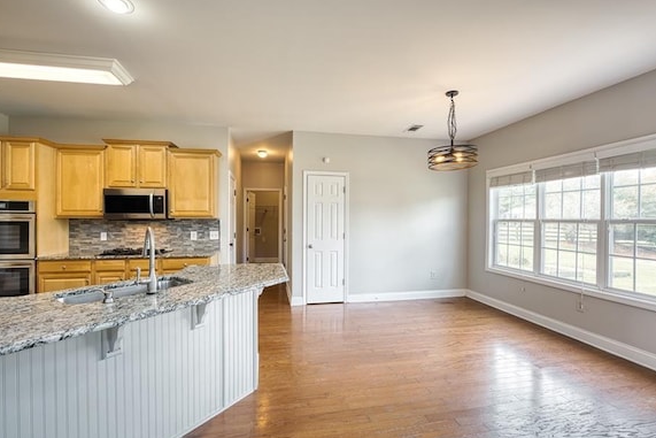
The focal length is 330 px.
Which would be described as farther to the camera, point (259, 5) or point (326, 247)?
point (326, 247)

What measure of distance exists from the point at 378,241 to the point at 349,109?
2178mm

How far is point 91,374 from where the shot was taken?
5.22 ft

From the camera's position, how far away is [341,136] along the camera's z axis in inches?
200

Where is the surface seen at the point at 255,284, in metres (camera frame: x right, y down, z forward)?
(-0.47, 0.42, 2.11)

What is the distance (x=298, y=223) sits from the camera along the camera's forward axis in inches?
195

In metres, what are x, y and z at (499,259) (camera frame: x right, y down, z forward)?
(2.56, 0.60, 4.94)

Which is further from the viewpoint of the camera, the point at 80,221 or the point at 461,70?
the point at 80,221

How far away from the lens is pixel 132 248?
14.1ft

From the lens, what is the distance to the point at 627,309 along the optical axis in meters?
3.14

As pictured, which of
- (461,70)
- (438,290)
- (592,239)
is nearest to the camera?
(461,70)

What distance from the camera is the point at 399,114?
13.4 ft

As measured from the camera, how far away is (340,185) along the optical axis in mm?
5054

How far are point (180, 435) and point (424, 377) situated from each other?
188 centimetres

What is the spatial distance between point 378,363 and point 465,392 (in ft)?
2.50

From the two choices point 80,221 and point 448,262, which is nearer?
point 80,221

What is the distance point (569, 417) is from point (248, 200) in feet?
23.9

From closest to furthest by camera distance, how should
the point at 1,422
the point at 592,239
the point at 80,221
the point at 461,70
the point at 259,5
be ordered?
the point at 1,422 → the point at 259,5 → the point at 461,70 → the point at 592,239 → the point at 80,221

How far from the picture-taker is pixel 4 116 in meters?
4.01

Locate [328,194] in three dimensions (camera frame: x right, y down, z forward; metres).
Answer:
(0.00, -0.37, 5.02)

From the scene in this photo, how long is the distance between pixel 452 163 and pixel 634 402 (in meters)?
2.28

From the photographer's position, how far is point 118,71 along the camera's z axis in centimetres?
277

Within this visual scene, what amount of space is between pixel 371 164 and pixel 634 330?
140 inches
